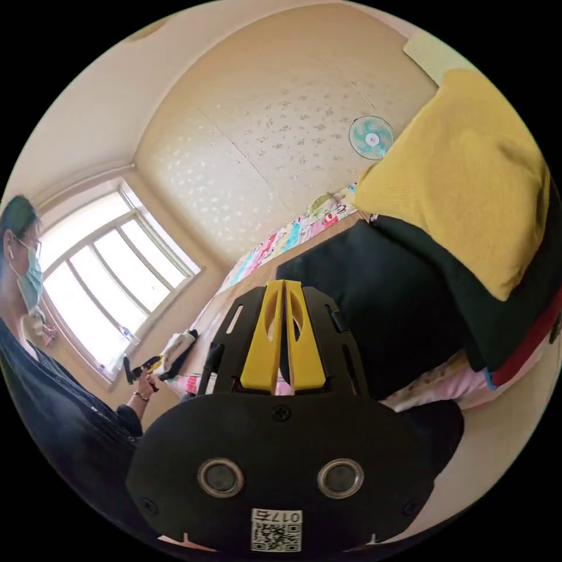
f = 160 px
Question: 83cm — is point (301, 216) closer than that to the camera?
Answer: no

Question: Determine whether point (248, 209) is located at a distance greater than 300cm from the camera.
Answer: no

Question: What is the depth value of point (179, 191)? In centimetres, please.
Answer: 191.4

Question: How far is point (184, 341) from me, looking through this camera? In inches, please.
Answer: 39.7

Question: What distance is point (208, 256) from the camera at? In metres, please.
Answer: 2.506

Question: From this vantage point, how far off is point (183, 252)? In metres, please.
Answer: 2.224

